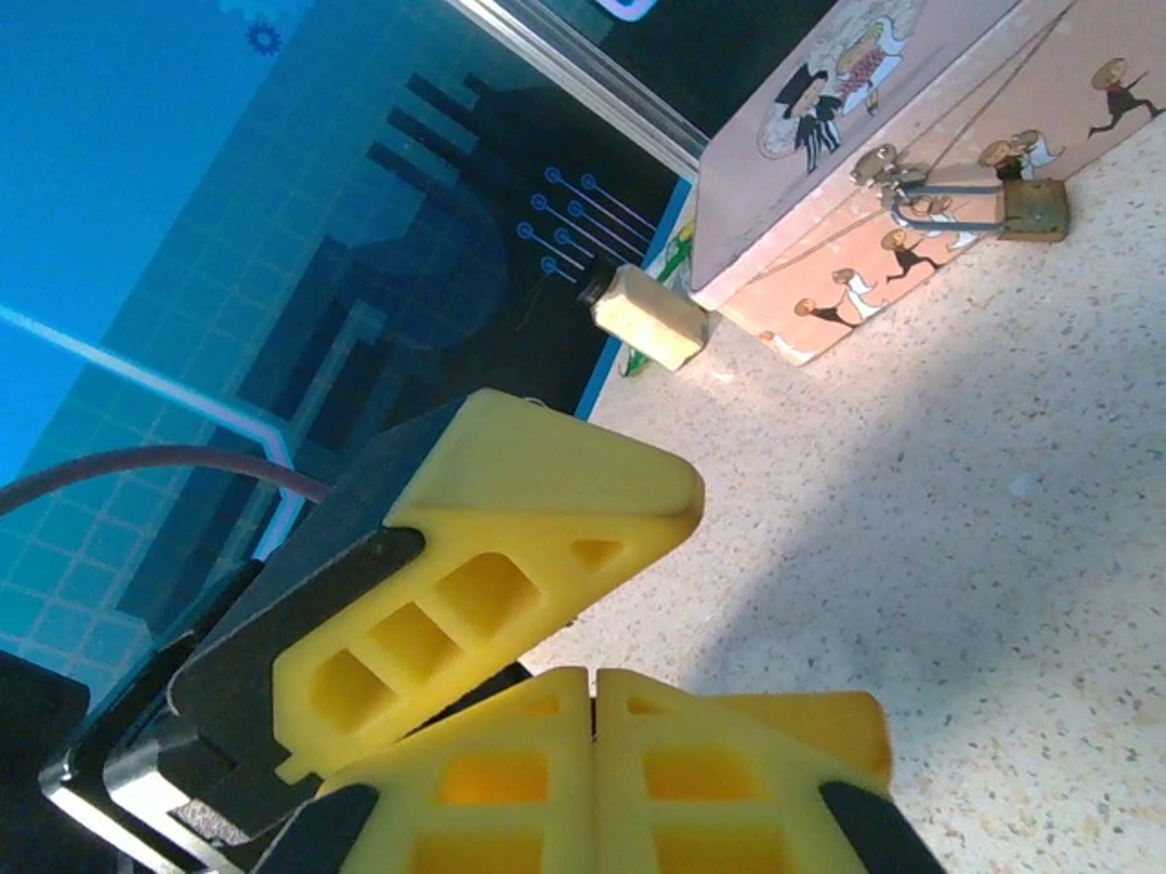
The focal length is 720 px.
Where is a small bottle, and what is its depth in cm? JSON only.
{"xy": [638, 310], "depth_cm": 54.2}
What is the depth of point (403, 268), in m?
0.709
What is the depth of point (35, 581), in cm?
57.5
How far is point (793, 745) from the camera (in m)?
0.069
